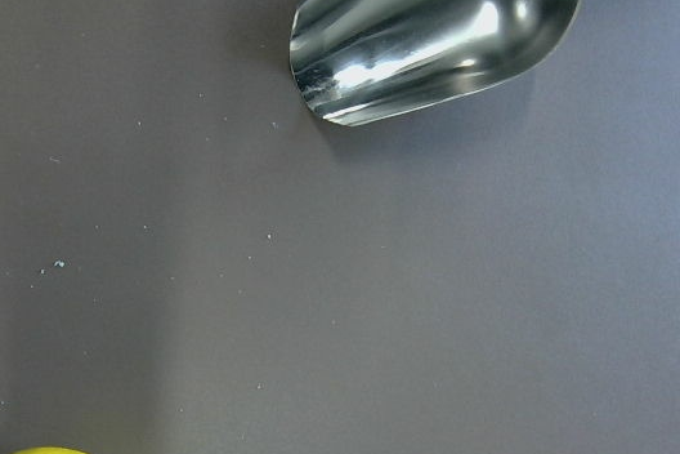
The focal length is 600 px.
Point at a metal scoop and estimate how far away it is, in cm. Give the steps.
Location: (389, 41)
Opposite edges: (290, 47), (554, 47)
Apparent span = 554 - 290 = 264 px
Real span ≈ 13.4 cm
Depth = focal length * real span / apparent span = 600 * 13.4 / 264 = 30.5 cm
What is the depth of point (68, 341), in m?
0.342
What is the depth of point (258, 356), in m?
0.346
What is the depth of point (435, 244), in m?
0.344
